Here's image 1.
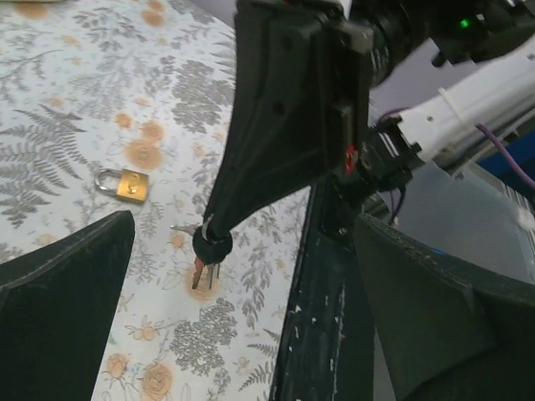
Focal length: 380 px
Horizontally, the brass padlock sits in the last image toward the left.
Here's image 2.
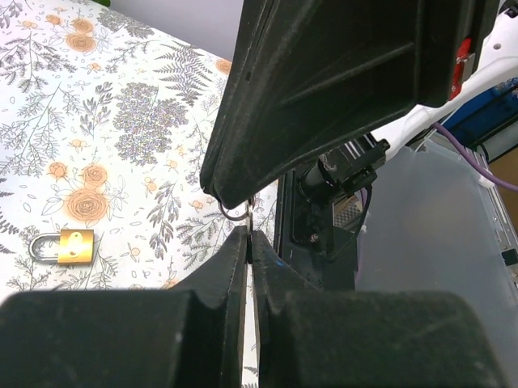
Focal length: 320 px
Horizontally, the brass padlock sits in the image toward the left.
